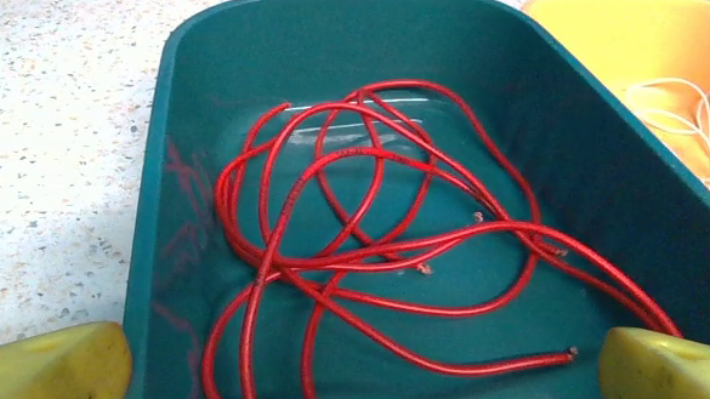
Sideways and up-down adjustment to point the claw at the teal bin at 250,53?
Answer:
54 mm left, then 24 mm up
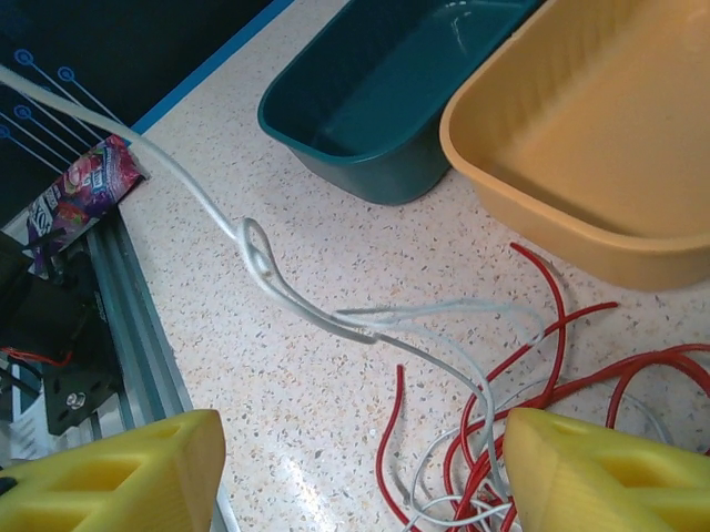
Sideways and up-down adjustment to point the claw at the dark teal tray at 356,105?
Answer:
3 mm left, then 32 mm up
